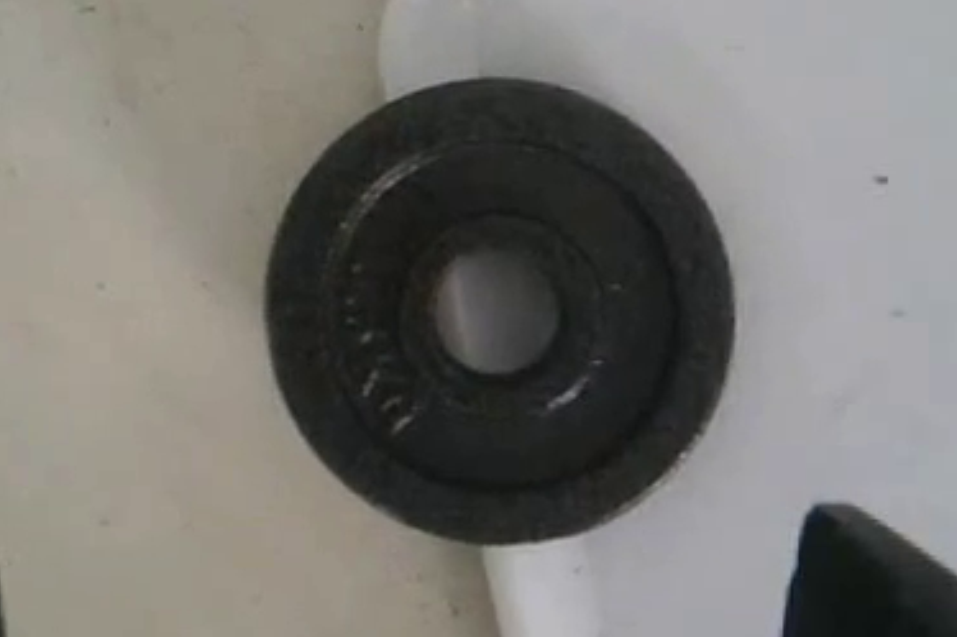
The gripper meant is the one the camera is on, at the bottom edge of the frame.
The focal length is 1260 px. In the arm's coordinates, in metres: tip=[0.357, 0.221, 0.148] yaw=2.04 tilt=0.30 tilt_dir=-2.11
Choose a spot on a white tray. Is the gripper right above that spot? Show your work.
White tray: at (912, 26)
Going straight down, the gripper lands at: (482, 366)
Error right in the image ~ 0.079 m
Error up in the image ~ 0.068 m
Image right, in the arm's axes = (cos(yaw), sin(yaw)) = (cos(2.04), sin(2.04)) = (-0.452, 0.892)
Image up, in the arm's axes = (-sin(yaw), cos(yaw)) = (-0.892, -0.452)
Move = error right * image right + error up * image up = 0.079 * (-0.452, 0.892) + 0.068 * (-0.892, -0.452) = (-0.096, 0.040) m
New position = tip + move = (0.357, 0.221) + (-0.096, 0.040) = (0.261, 0.261) m
Distance to move = sqrt((-0.096)**2 + 0.040**2) = 0.104 m
Lined up (within 0.02 m)? 0.104 >= 0.02, so no
